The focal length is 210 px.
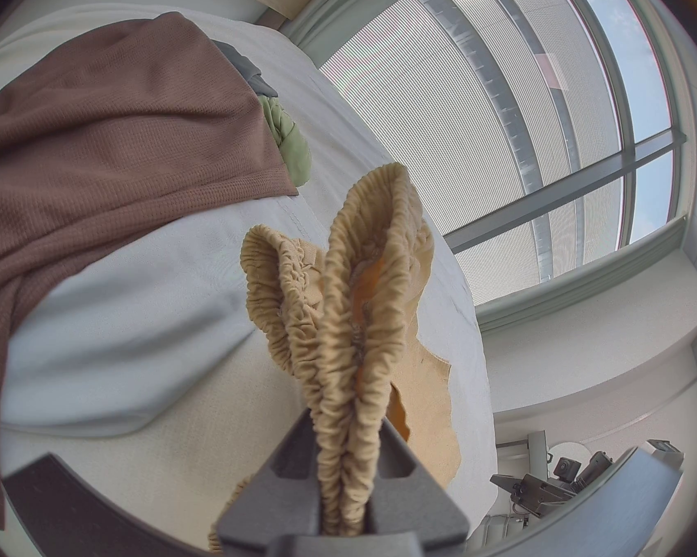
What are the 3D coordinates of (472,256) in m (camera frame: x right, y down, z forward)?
(0.910, -0.163, 1.443)

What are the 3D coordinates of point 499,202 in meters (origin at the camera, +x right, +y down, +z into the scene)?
(1.025, -0.518, 1.235)

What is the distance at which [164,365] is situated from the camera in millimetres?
84

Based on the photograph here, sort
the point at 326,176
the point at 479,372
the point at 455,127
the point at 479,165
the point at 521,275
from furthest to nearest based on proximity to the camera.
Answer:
the point at 521,275
the point at 479,165
the point at 455,127
the point at 479,372
the point at 326,176

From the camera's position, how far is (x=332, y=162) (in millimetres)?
365

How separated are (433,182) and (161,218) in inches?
55.41

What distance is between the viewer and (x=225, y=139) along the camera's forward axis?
5.21 inches

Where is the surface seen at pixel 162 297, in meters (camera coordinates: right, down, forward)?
(-0.097, 0.009, 0.088)

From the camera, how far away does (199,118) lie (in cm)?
11.6

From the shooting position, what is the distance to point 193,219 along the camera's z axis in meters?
0.10

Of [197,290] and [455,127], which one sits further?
[455,127]

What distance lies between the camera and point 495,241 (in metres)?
1.33

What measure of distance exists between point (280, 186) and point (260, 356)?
5.84 inches

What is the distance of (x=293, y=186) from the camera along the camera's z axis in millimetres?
208

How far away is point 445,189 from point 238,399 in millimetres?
1463

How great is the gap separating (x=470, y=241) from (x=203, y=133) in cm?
155.1

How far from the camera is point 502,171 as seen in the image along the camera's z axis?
107.5 cm

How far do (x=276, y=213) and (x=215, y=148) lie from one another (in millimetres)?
71

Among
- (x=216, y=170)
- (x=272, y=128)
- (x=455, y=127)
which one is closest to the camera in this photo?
(x=216, y=170)

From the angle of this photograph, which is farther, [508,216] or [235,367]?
[508,216]

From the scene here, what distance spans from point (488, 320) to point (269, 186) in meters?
2.09

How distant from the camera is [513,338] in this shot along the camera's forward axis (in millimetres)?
1681

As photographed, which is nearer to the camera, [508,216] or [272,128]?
[272,128]
